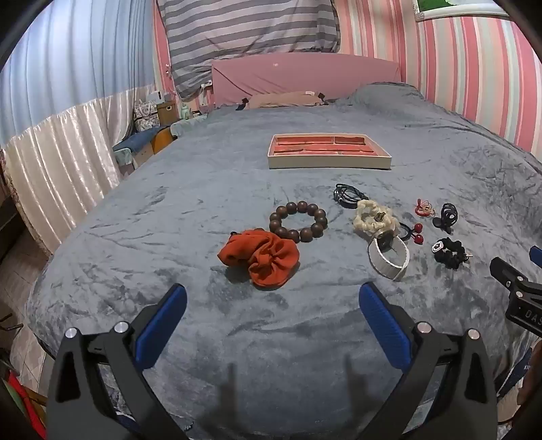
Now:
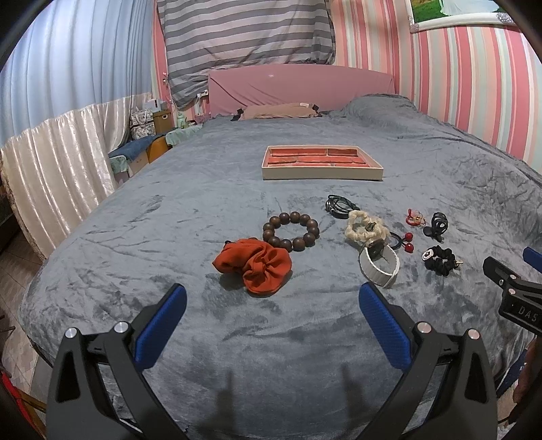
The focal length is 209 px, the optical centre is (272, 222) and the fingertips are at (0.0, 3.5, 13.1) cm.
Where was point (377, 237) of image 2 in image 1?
[387, 228]
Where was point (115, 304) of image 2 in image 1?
[119, 299]
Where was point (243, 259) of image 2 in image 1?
[249, 251]
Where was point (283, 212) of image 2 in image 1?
[290, 202]
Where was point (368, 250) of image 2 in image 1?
[377, 242]
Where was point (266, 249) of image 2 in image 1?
[272, 241]
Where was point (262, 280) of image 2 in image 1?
[268, 272]
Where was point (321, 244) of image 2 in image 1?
[329, 235]
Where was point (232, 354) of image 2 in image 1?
[237, 350]
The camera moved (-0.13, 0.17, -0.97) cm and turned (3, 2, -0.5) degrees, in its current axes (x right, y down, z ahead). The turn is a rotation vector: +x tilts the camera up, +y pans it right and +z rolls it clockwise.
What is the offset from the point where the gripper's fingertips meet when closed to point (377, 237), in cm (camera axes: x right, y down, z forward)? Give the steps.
Same point in image 1: (387, 228)
Lens distortion: too large to triangulate
Depth ~ 28.1 cm
Right of the camera ~ 15.7 cm
Down from the camera ~ 2.2 cm
From the fingertips = (right, down, depth) - fingertips = (15.7, 2.2, 28.1) - (0.0, 3.5, 13.1) = (15.7, -1.3, 15.0) cm
Between the fingers? no
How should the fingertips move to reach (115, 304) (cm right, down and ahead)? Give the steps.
Same point in image 1: (119, 299)
Lens distortion: too large to triangulate
Depth ~ 22.2 cm
Right of the camera ~ -22.8 cm
Down from the camera ~ 11.9 cm
From the fingertips = (right, down, depth) - fingertips = (-22.8, 11.9, 22.2) - (0.0, 3.5, 13.1) = (-22.8, 8.4, 9.1) cm
Between the fingers? no
